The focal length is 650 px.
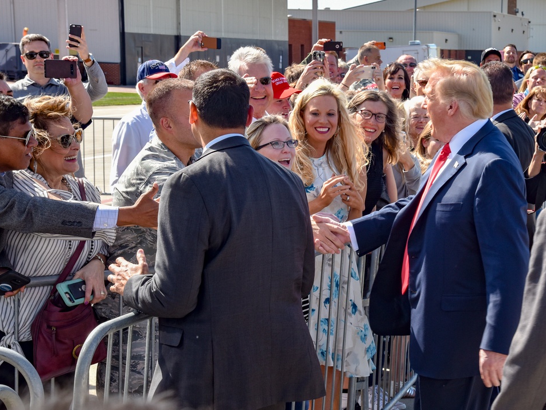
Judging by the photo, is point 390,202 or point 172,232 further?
point 390,202

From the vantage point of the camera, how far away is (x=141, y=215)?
3029 millimetres

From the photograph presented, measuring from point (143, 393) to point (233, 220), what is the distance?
1006mm

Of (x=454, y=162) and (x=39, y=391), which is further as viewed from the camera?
(x=454, y=162)

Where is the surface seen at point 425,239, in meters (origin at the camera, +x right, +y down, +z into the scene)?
(0.68, 0.15, 2.89)

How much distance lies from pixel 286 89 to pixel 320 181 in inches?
69.9

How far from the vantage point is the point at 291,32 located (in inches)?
1913

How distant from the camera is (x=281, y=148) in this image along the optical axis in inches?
152

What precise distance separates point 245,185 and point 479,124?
120cm

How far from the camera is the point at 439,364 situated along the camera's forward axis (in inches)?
114

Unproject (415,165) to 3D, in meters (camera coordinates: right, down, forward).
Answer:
(1.14, -0.32, 5.18)

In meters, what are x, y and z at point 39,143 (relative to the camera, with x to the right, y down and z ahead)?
(-1.19, -0.31, 3.30)

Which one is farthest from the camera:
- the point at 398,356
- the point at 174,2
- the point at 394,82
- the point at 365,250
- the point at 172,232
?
the point at 174,2

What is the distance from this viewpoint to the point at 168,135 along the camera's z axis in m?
3.52

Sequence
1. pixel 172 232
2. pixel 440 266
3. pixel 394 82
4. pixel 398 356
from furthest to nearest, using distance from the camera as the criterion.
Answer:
1. pixel 394 82
2. pixel 398 356
3. pixel 440 266
4. pixel 172 232

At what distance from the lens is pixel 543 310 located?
1.88 m

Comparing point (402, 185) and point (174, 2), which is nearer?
point (402, 185)

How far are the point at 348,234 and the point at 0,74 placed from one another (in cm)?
350

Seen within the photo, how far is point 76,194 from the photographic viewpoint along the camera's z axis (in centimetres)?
348

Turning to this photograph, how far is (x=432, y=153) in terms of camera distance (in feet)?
17.7

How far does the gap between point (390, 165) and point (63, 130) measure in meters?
2.45

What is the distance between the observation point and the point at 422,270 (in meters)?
2.90

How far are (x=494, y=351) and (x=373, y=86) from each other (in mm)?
3285
